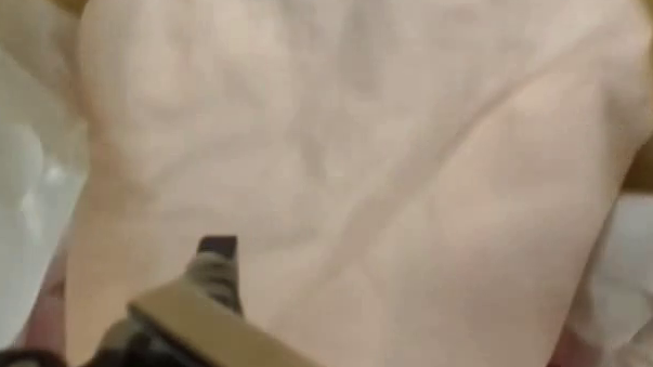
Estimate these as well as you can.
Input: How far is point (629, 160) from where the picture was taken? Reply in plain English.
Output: It's roughly 27.0cm from the lens.
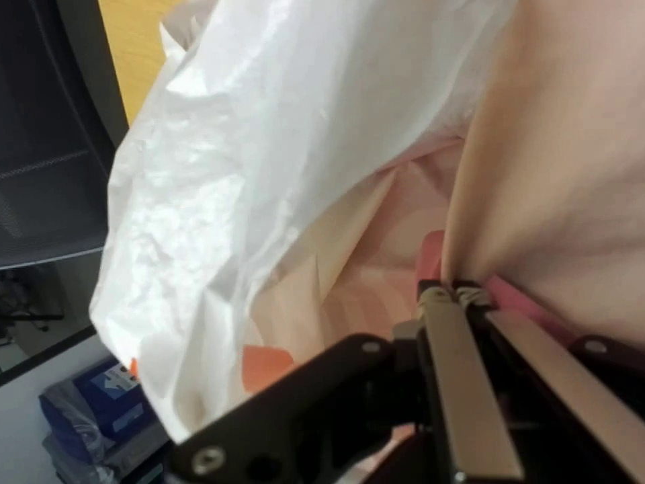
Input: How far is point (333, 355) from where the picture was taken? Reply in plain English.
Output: It's roughly 11.0cm from the lens.
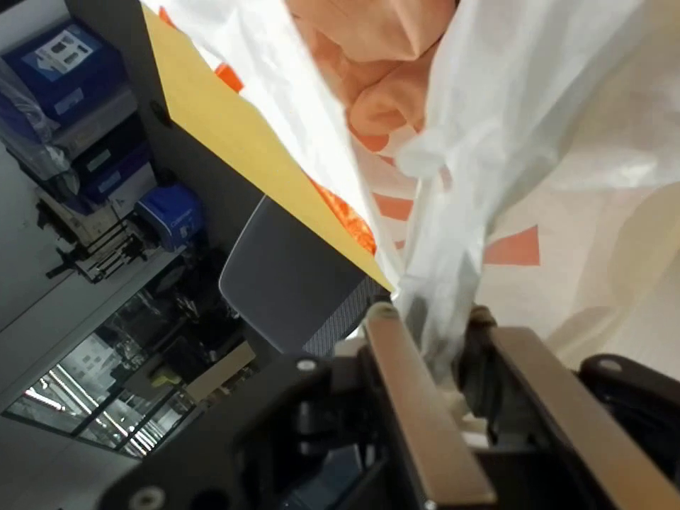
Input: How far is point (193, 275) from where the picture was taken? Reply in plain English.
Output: It's roughly 525.4cm from the lens.
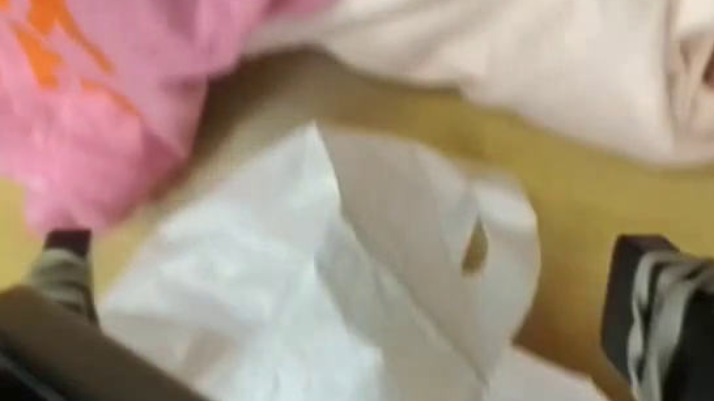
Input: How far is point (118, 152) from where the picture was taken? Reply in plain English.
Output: It's roughly 34.8cm from the lens.
